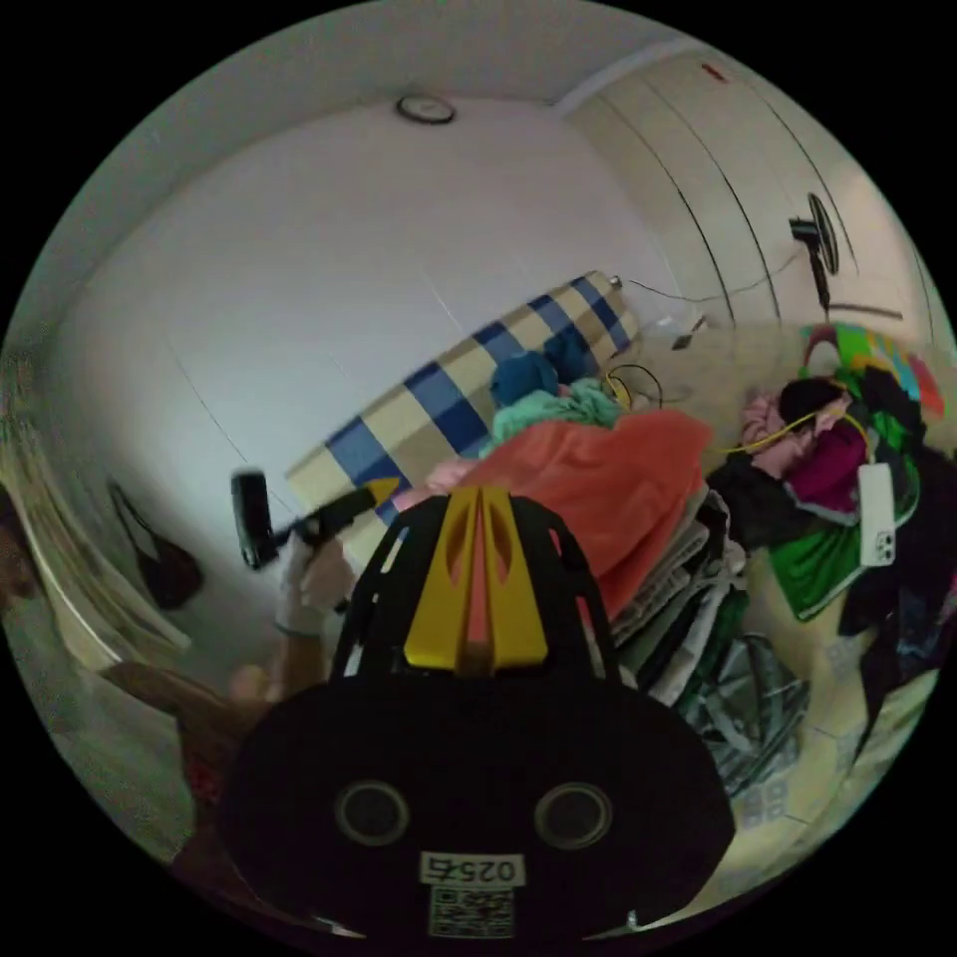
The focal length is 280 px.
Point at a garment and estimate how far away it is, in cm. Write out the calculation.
Location: (586, 404)
Edges: (491, 428), (613, 399)
Size in pixels = √((613 - 491)² + (428 - 399)²) = 125 px
Actual size ≈ 44.3 cm
Depth = focal length × actual size / size in pixels = 280 × 44.3 / 125 = 99.2 cm
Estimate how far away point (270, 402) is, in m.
0.837
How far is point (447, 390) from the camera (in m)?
1.039
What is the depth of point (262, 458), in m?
0.849
